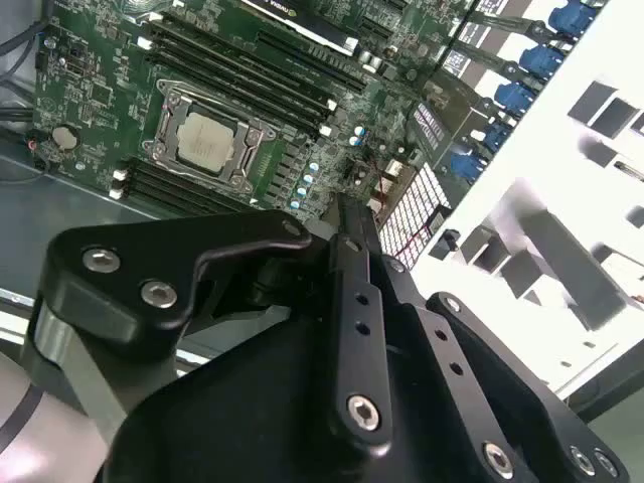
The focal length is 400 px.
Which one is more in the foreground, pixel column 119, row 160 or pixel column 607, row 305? pixel column 607, row 305
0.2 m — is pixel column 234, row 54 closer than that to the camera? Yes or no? No.
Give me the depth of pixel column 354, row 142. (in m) 0.333
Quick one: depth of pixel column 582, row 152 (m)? 0.349
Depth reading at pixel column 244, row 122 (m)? 0.331
